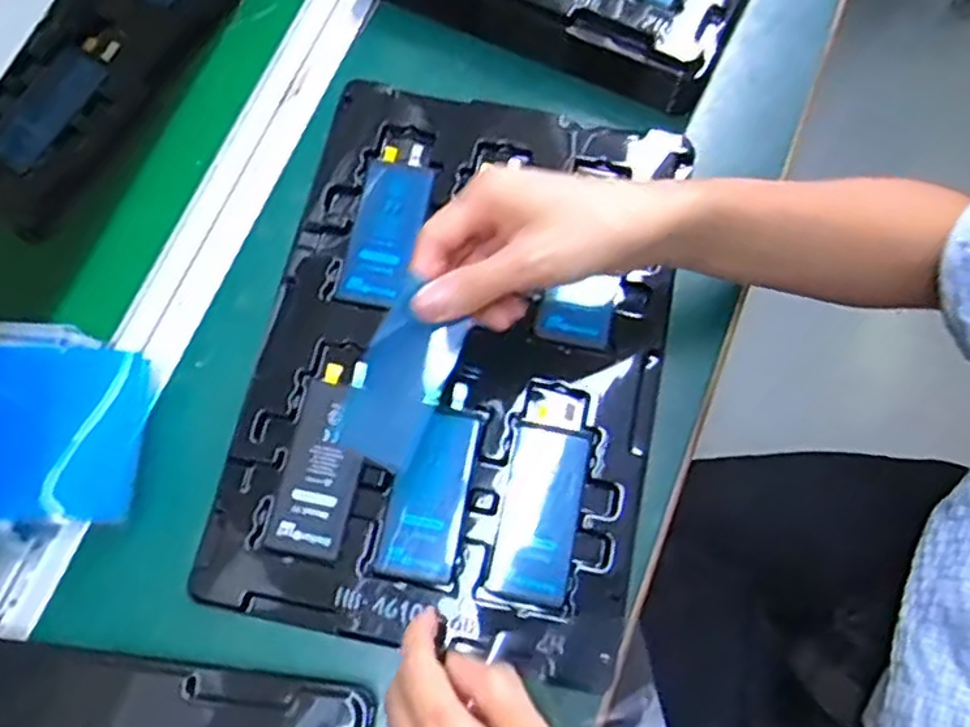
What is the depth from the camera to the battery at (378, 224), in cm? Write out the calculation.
Edges: (404, 163), (365, 304)
Real span across the line of sight ~ 9.1 cm
Span in the image = sqrt((404 - 365)**2 + (304 - 163)**2) = 146 px
Focal length ~ 820 px
Distance from the camera = focal length * real span / span in the image = 820 * 9.1 / 146 = 51.1 cm
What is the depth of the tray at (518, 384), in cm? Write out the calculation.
Edges: (514, 105), (390, 648)
Real span across the line of sight ~ 32.5 cm
Span in the image = sqrt((514 - 390)**2 + (648 - 105)**2) = 557 px
Distance from the camera = focal length * real span / span in the image = 820 * 32.5 / 557 = 47.8 cm
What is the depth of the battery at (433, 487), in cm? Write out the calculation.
Edges: (447, 410), (410, 581)
Real span across the line of sight ~ 9.9 cm
Span in the image = sqrt((447 - 410)**2 + (581 - 410)**2) = 175 px
Distance from the camera = focal length * real span / span in the image = 820 * 9.9 / 175 = 46.4 cm
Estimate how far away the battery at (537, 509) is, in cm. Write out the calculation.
Edges: (562, 387), (522, 604)
Real span across the line of sight ~ 12.3 cm
Span in the image = sqrt((562 - 522)**2 + (604 - 387)**2) = 221 px
Distance from the camera = focal length * real span / span in the image = 820 * 12.3 / 221 = 45.6 cm
